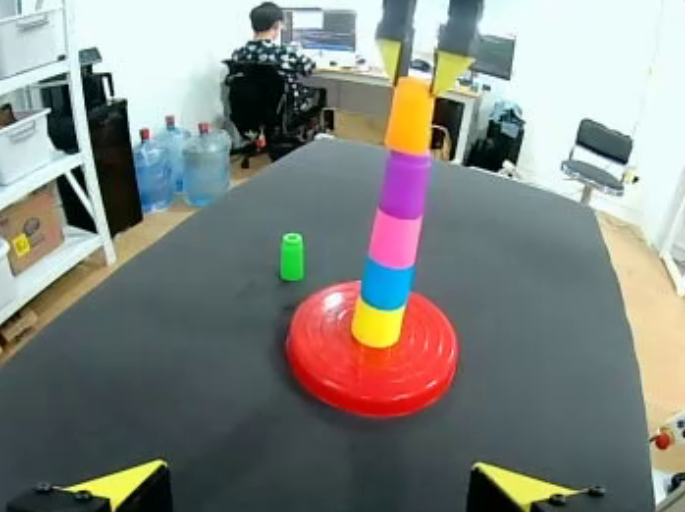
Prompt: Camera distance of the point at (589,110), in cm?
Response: around 267.2 centimeters

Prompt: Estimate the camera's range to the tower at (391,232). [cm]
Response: around 32.9 centimeters

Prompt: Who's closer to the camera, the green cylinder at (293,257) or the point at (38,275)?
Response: the green cylinder at (293,257)

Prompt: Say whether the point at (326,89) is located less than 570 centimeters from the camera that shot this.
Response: yes

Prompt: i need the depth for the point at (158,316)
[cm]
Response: around 42.5 centimeters

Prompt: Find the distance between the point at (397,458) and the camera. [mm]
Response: around 304 millimeters

